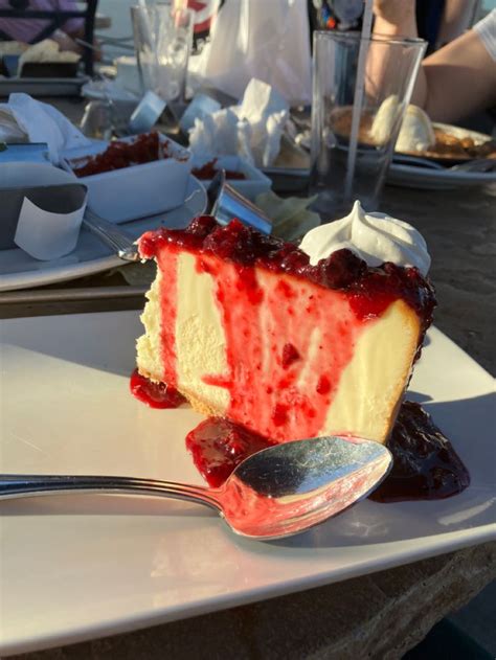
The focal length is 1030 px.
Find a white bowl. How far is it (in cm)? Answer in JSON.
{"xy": [134, 183], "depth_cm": 65.6}
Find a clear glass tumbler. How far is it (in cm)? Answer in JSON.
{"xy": [368, 117], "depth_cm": 72.9}
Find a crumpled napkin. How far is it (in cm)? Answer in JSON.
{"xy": [244, 127], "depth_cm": 79.0}
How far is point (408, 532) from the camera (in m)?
0.415
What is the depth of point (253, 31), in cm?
105.8
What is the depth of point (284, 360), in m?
0.479
